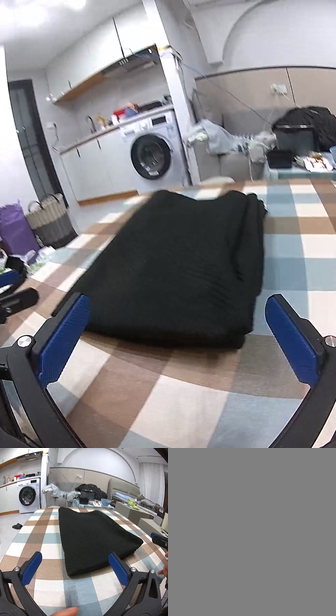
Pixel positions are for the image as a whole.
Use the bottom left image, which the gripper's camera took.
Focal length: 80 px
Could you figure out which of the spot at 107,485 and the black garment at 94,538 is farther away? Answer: The spot at 107,485.
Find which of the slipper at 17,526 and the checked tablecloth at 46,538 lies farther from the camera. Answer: The slipper.
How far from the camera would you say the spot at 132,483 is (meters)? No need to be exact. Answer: 2.6 m.
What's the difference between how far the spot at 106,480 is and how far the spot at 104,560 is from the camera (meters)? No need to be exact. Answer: 2.1 m.
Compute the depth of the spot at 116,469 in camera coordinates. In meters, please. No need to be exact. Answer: 2.1 m.
